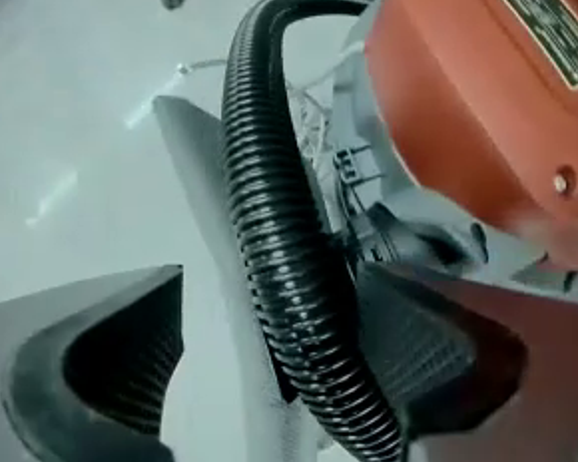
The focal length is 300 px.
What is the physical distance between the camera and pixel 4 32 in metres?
0.83

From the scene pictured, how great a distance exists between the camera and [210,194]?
6.57 inches

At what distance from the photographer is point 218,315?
23.20 inches

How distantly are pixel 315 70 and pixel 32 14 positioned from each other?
129.1 cm

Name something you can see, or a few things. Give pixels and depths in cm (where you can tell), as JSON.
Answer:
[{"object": "hose", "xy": [282, 210]}, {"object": "vacuum cleaner", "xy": [551, 88], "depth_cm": 9.8}]

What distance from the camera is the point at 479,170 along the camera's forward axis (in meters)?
0.12

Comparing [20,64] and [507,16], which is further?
[20,64]

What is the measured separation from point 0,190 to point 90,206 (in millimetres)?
419

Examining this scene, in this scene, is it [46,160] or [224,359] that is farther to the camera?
[46,160]

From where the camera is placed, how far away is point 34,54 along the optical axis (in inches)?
29.87

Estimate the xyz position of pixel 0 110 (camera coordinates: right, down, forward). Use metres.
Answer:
(-1.042, -0.339, 0.764)

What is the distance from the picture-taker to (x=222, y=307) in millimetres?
588

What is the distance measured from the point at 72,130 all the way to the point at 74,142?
42 mm

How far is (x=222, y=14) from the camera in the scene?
0.63 metres

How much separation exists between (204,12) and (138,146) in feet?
1.34

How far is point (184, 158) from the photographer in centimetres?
17.8

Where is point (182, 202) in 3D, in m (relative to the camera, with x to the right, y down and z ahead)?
(-0.221, -0.052, 0.614)

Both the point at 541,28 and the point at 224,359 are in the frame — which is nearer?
the point at 541,28
